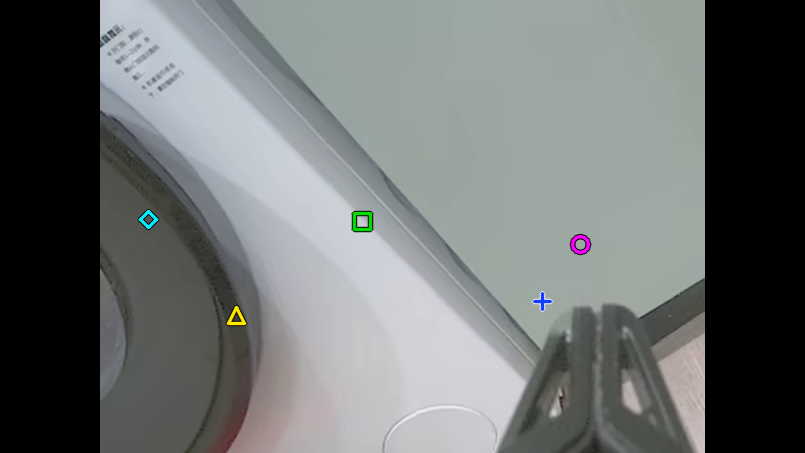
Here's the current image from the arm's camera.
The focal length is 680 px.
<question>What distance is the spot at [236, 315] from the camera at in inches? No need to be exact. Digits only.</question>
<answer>22</answer>
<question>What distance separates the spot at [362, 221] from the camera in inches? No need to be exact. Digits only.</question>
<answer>23</answer>
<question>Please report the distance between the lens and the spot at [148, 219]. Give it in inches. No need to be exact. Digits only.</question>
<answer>21</answer>
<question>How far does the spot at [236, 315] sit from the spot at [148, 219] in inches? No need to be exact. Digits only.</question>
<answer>4</answer>
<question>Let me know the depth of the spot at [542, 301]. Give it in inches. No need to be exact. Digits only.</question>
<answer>25</answer>
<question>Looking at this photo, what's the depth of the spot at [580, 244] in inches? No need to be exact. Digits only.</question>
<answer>24</answer>
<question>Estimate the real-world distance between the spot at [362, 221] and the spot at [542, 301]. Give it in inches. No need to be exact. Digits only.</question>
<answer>7</answer>
